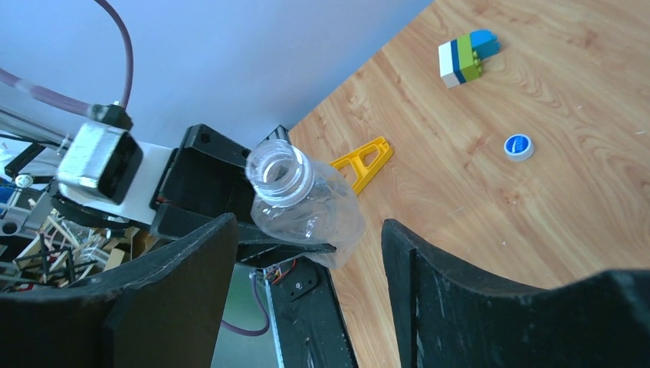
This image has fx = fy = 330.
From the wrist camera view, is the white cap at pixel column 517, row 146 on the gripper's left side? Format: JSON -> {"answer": false}
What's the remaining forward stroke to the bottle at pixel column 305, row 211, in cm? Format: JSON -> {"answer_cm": 2.8}
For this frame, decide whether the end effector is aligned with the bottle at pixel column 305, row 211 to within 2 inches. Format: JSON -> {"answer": true}
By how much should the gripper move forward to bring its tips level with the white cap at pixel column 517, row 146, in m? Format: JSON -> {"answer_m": 0.206}
